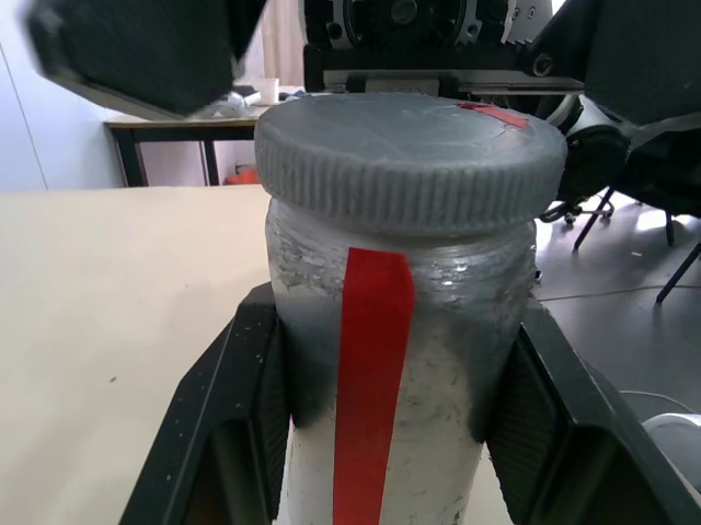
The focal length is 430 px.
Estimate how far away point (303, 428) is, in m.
0.08
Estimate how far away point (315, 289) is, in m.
0.06
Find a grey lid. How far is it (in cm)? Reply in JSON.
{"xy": [320, 168], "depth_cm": 5.6}
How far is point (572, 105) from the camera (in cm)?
28.1
